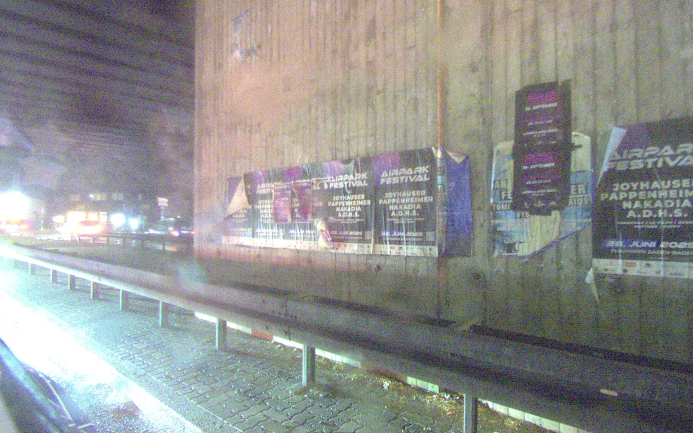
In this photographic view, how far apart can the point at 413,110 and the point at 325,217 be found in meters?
1.26

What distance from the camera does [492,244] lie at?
2.52 meters

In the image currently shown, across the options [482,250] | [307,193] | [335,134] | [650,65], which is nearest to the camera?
[650,65]

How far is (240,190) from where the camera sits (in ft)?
14.1

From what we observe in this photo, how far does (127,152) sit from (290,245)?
1823 centimetres

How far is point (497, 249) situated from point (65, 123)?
1584 centimetres

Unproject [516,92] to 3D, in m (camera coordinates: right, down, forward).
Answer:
(1.17, -0.79, 2.39)

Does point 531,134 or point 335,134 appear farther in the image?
point 335,134

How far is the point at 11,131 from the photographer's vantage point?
1439 cm

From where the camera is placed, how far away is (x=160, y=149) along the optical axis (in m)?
17.6

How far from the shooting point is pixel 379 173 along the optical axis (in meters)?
3.09

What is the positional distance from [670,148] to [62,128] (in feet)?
57.3

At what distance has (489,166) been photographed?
2.55m

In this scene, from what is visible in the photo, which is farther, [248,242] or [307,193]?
[248,242]

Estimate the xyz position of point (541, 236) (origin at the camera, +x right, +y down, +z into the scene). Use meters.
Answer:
(1.28, 0.13, 2.30)

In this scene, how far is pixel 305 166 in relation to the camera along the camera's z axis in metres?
3.63

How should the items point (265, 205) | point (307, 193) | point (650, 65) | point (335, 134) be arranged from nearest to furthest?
point (650, 65) < point (335, 134) < point (307, 193) < point (265, 205)

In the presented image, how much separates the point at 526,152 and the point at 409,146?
2.84ft

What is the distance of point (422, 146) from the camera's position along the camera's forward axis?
286 centimetres

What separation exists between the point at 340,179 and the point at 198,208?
256 centimetres

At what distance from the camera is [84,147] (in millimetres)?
16901

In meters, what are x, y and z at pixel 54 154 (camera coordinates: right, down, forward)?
(-14.85, -3.08, 18.65)

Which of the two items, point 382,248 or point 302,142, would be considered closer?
point 382,248
